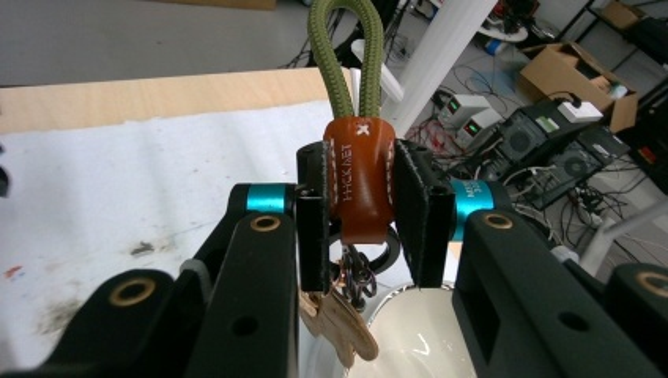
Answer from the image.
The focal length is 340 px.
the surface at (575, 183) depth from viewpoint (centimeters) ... 137.7
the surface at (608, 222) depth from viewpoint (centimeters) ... 155.5
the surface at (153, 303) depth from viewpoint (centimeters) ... 5.4
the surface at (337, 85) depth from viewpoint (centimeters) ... 11.4
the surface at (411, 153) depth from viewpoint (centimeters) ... 9.6
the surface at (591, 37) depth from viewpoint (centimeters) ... 253.9
